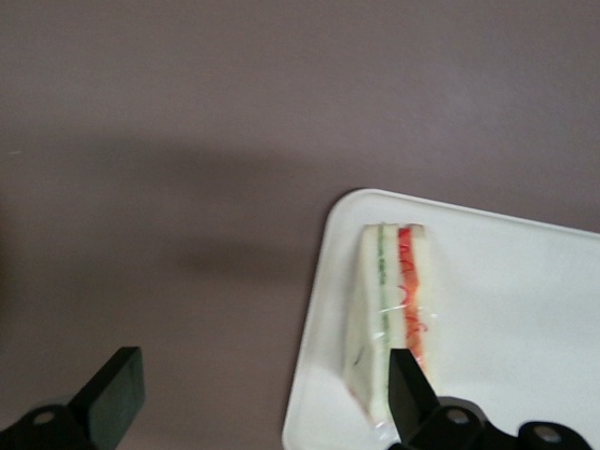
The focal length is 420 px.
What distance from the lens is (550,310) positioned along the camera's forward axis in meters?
0.352

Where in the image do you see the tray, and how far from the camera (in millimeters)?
(525, 324), 356 millimeters

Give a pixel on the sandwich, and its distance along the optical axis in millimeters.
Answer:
(394, 312), 298 millimeters

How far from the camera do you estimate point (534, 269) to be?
0.345 m

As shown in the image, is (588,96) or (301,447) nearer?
(588,96)

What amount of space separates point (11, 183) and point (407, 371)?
1.183 ft

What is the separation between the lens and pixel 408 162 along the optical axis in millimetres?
330

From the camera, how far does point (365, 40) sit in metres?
0.312

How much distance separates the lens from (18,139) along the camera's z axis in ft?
1.116

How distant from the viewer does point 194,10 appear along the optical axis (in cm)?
31.3

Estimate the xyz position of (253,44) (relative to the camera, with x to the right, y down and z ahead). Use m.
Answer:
(-0.036, -0.137, 0.316)

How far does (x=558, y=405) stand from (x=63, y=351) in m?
0.449

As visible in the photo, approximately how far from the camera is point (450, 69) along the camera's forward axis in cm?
31.4

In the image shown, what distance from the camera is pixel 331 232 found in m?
0.342

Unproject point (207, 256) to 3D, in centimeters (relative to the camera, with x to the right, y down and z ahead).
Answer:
(-7.8, 2.6, 35.5)

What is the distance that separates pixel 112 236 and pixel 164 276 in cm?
5.5

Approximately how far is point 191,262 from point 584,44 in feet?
1.144

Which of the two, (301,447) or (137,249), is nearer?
(137,249)

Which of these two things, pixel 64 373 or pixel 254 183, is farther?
pixel 64 373
